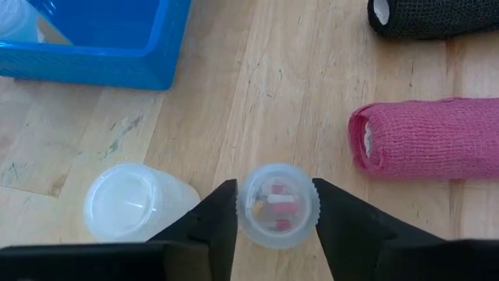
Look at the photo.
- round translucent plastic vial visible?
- yes
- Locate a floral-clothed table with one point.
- I don't see any floral-clothed table in this image.
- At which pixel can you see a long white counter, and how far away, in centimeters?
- I can't answer that: there isn't a long white counter in the photo.
